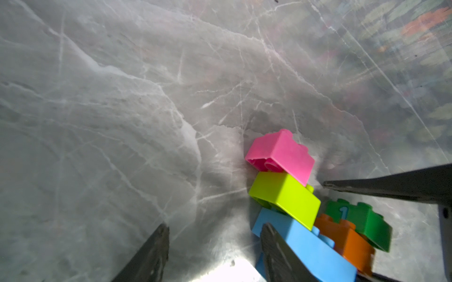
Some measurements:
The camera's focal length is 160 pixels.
- how to center the jaws on the orange brick at pixel (352,246)? left or right, up or down, how much
Roughly is fine. Write numbers in words.
- Right by eight centimetres, then down by one centimetre.
- Which way, and how far, should the hand shift sideways to be centered on the green brick at pixel (372,226)? Roughly is fine. Write numbers in words.
- Right by ten centimetres.
